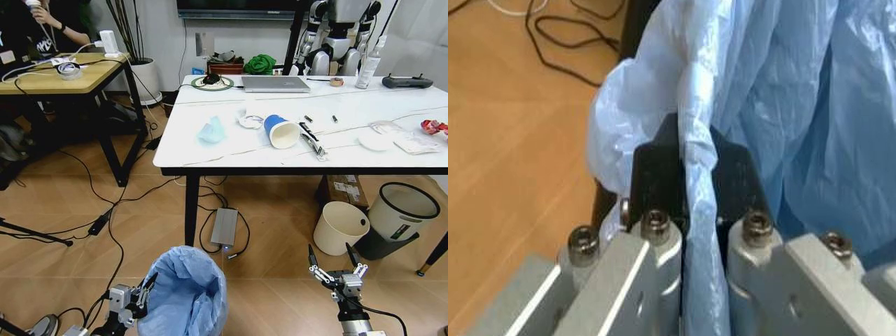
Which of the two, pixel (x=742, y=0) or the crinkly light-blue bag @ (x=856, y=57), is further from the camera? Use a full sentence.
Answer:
Of pixel (x=742, y=0) and the crinkly light-blue bag @ (x=856, y=57), the camera is farther from the crinkly light-blue bag @ (x=856, y=57).
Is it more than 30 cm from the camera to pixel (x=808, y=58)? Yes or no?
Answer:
no
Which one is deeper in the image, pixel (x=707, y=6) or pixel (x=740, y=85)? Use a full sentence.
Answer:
For pixel (x=740, y=85) versus pixel (x=707, y=6), the deeper object is pixel (x=740, y=85).
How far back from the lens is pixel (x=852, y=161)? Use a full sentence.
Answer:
Looking through the camera, pixel (x=852, y=161) is about 18.6 cm away.
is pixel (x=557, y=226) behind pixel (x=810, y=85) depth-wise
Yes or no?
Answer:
yes
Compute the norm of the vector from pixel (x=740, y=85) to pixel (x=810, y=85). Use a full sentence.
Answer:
The distance of pixel (x=740, y=85) from pixel (x=810, y=85) is about 3.4 cm.
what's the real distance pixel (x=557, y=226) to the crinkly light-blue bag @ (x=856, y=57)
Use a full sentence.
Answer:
The distance of pixel (x=557, y=226) from the crinkly light-blue bag @ (x=856, y=57) is about 60.2 cm.
